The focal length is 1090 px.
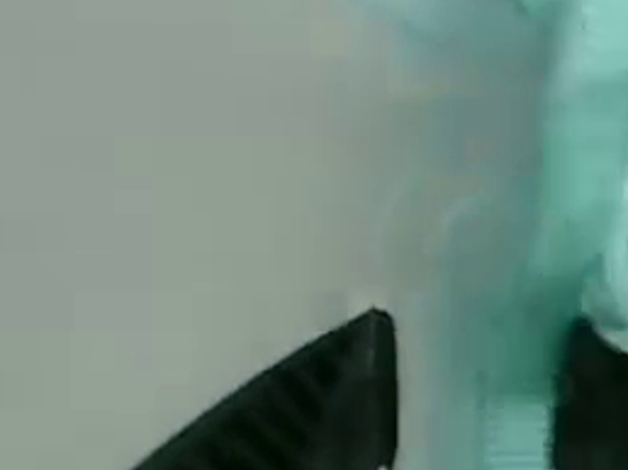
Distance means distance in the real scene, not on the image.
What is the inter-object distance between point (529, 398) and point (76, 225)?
0.201 feet

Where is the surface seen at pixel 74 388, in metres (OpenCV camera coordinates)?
(-0.030, 0.020, 0.150)

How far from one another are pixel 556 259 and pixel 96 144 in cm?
5.9

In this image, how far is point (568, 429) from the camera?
0.387 feet

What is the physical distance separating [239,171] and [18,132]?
28 mm

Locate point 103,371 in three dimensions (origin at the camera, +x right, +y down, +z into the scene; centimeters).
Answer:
(-2.7, 1.8, 14.8)

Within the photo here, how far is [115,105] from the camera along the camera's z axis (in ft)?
0.46

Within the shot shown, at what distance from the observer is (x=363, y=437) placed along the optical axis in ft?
0.41

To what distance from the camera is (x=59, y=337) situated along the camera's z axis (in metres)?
0.15

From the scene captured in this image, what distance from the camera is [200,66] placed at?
0.443 feet

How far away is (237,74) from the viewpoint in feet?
0.44

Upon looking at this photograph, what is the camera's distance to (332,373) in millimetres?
123

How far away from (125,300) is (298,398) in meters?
0.04

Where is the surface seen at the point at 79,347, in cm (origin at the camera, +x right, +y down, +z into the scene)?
(-3.0, 1.4, 14.8)

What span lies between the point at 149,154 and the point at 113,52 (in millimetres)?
13

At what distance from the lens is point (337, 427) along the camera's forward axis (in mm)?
118

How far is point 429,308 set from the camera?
0.459 ft
